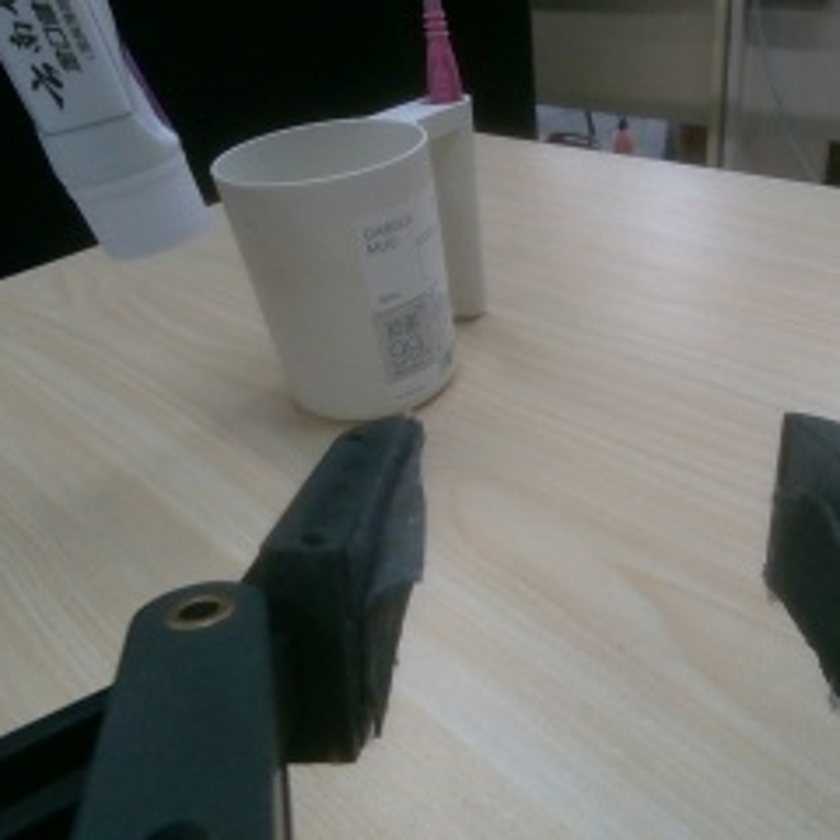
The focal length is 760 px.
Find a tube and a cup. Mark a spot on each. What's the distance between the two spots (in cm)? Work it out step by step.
Tube: pixel (113, 148), depth: about 18.4 cm
Cup: pixel (323, 183), depth: about 23.6 cm
Gap across the image: about 3.8 cm
Depth gap = 23.6 - 18.4 = 5.2 cm
Distance = sqrt(gap across the image^2 + depth gap^2) = sqrt(3.8^2 + 5.2^2) = 6.4 cm
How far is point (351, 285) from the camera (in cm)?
25.7
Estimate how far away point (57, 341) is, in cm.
37.5
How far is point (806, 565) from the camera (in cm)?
9.0
